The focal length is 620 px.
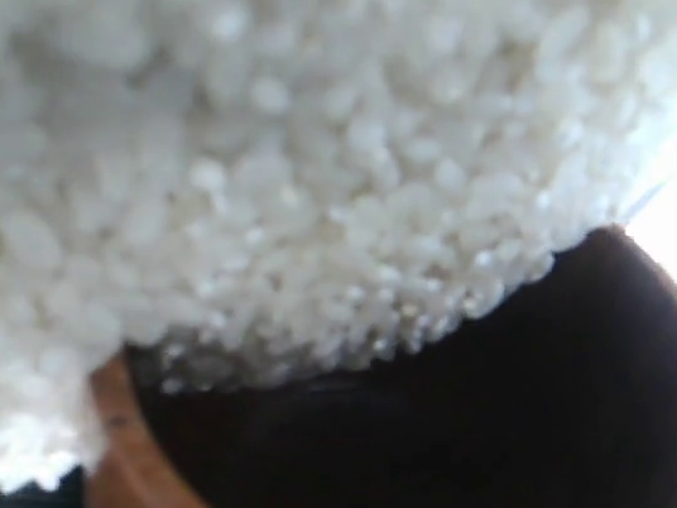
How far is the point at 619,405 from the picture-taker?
0.095 meters

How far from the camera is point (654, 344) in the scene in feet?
0.298

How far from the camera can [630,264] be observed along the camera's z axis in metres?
0.094

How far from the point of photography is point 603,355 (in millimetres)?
99

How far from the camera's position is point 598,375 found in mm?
100

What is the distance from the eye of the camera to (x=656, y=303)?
9.1 cm
